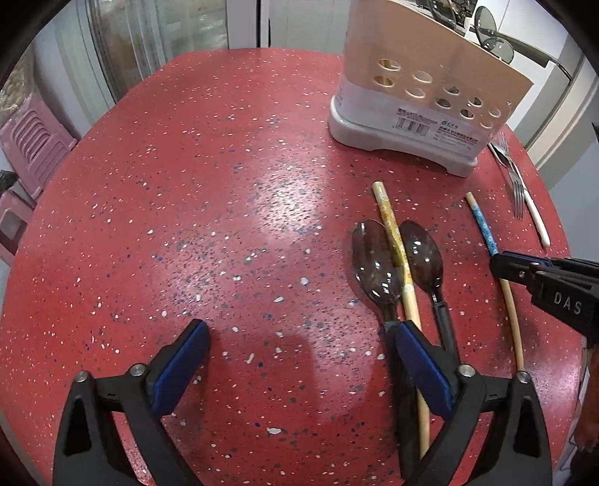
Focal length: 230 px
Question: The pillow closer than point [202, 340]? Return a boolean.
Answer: no pillow in view

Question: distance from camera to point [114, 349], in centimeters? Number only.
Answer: 9.8

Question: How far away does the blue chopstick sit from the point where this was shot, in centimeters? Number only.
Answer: 14.9

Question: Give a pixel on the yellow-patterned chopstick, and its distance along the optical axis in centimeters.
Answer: [397, 247], 13.2 cm

